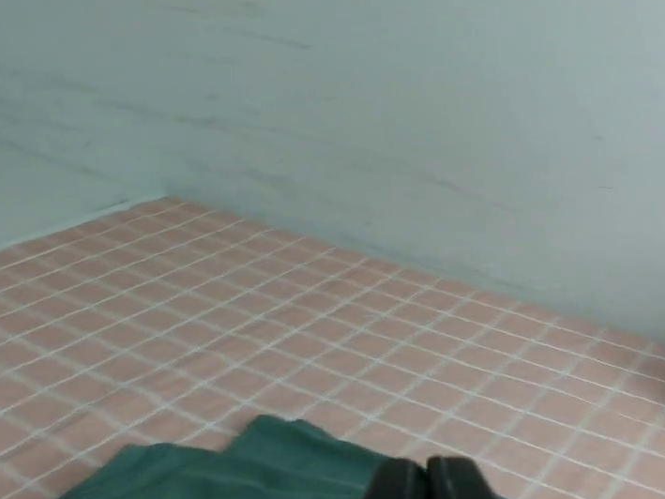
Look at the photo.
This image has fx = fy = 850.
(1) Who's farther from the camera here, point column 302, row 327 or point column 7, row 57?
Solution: point column 7, row 57
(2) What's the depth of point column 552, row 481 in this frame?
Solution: about 23.2 inches
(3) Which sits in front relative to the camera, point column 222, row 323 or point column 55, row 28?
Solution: point column 222, row 323
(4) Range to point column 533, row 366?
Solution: about 29.3 inches
